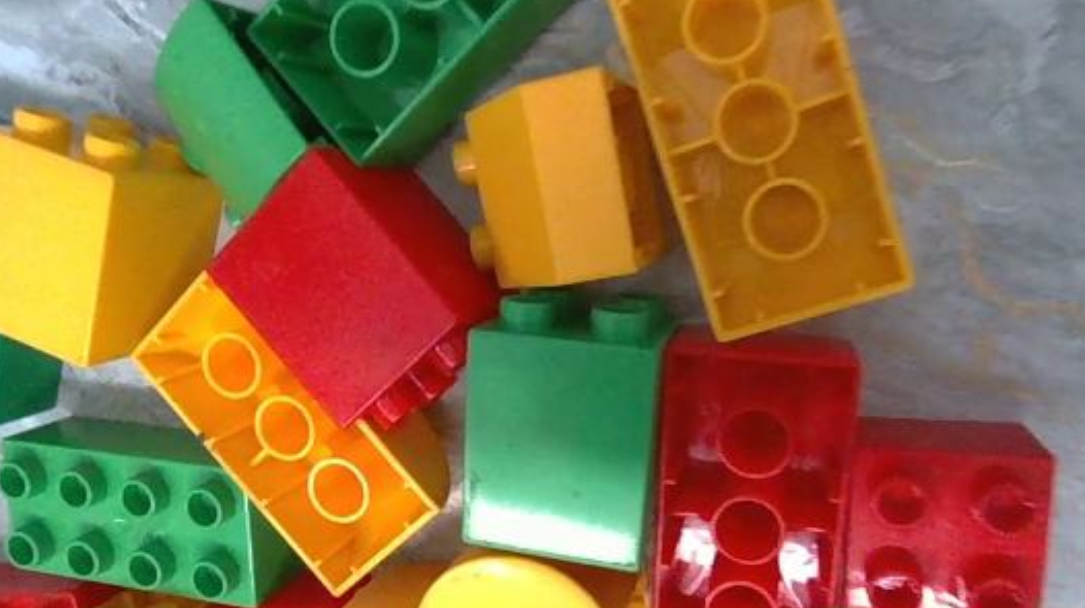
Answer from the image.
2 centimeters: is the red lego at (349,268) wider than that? yes
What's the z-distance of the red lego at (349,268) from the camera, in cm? 13.6
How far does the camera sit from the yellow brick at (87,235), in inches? 5.8
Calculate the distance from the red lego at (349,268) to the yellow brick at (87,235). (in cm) 5.3
